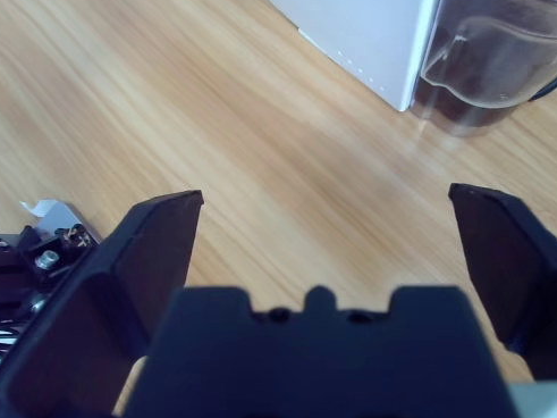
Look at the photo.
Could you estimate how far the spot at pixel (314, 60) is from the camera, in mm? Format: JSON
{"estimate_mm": 306}
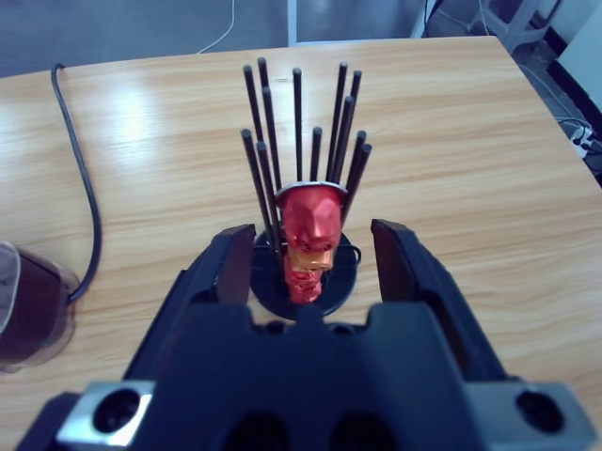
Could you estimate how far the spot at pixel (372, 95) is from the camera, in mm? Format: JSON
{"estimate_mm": 399}
